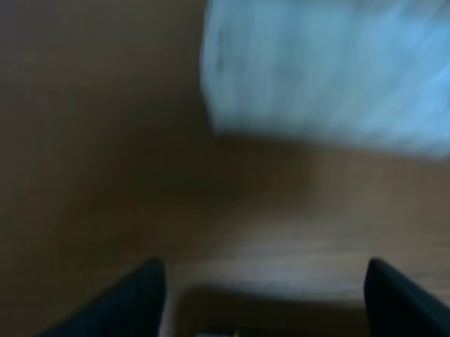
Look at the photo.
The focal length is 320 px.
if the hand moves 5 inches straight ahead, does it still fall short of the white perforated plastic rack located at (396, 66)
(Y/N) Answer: Y
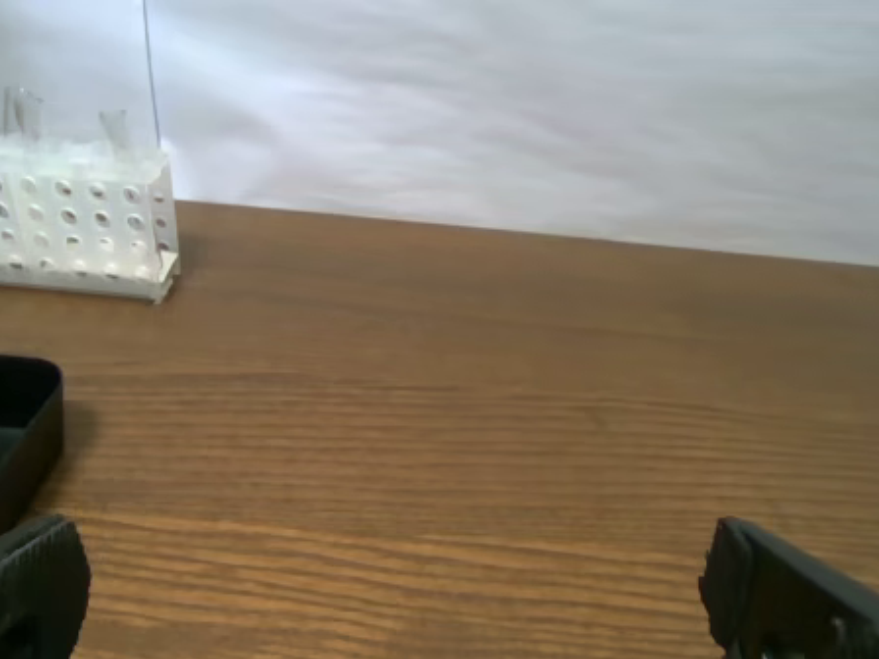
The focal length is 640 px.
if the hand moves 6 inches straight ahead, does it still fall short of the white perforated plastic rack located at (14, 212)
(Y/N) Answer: Y
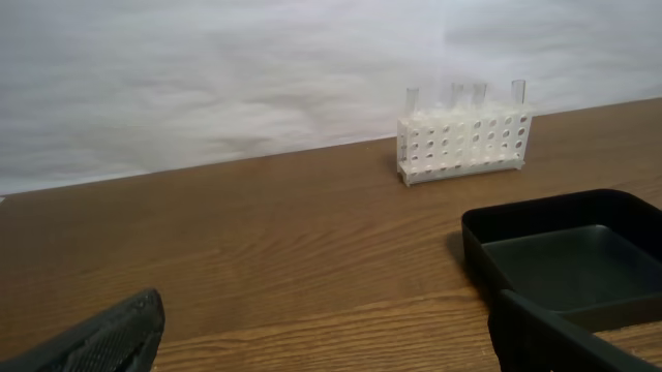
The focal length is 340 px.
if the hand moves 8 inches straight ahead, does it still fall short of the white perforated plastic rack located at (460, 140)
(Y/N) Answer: Y
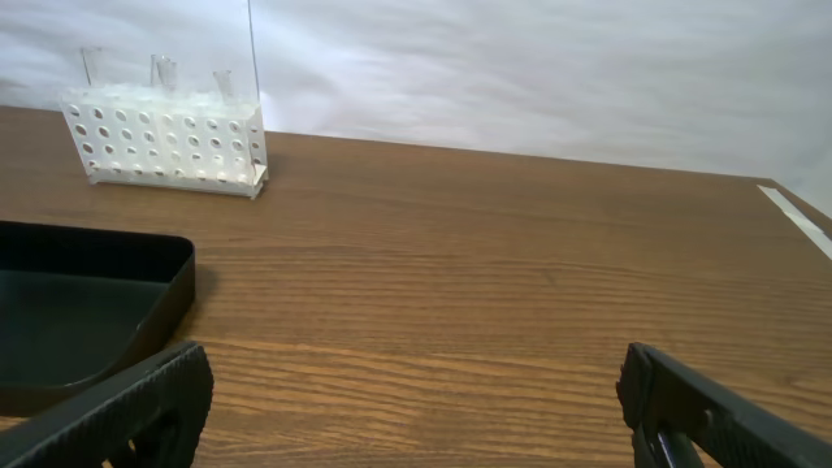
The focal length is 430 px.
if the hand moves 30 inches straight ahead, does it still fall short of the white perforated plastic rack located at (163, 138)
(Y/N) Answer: N
